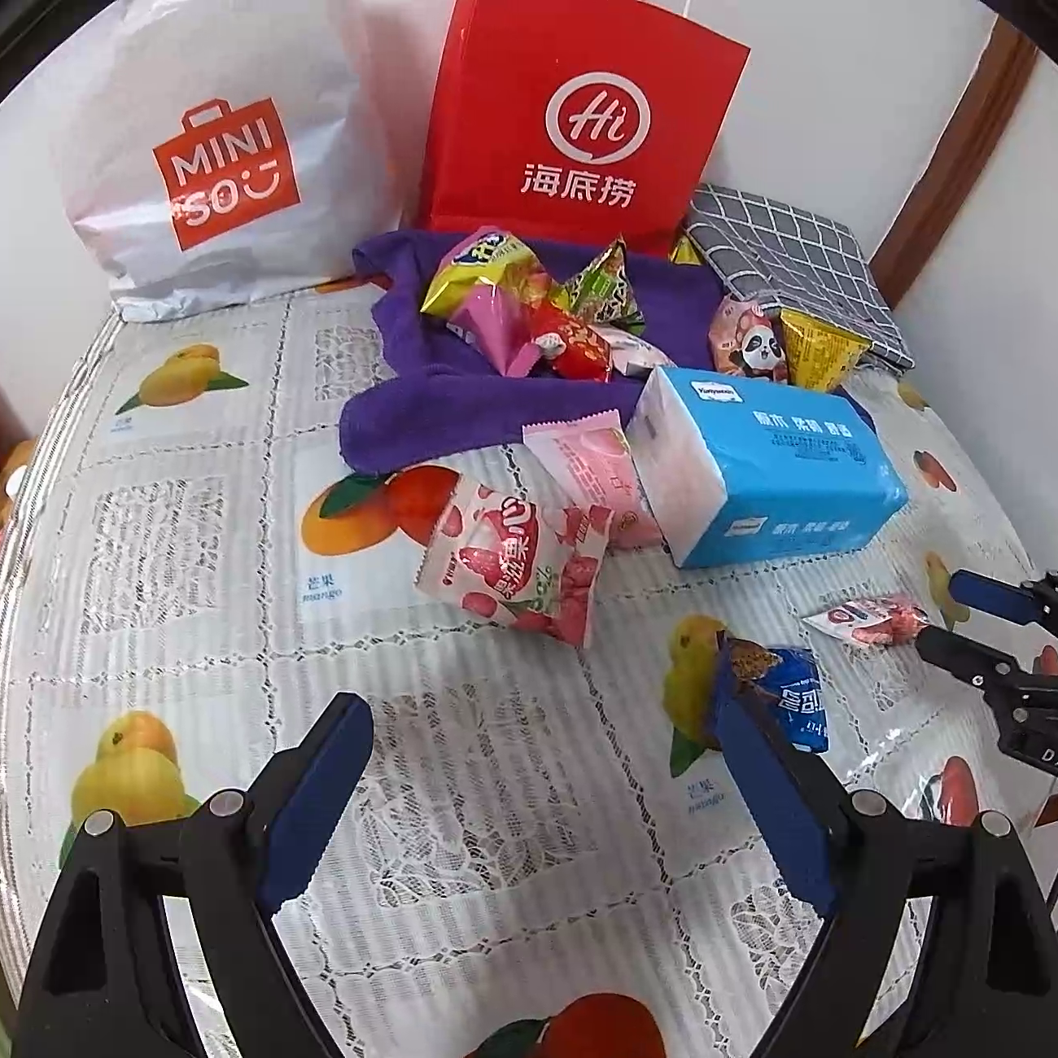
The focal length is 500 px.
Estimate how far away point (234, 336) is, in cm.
26.4
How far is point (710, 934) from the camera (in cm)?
14.6
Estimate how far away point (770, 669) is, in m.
0.200
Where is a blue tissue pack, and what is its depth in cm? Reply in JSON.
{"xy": [748, 468], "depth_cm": 20.5}
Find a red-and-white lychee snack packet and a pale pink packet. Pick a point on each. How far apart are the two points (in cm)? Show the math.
Red-and-white lychee snack packet: pixel (522, 563), depth ≈ 19.8 cm
Pale pink packet: pixel (585, 453), depth ≈ 23.6 cm
Offset across the image ≈ 6.0 cm
Depth offset = 23.6 − 19.8 = 3.8 cm
Distance = √(offset across the image² + depth offset²) = √(6.0² + 3.8²) = 7.1 cm
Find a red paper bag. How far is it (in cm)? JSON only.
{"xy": [526, 152], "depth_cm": 28.4}
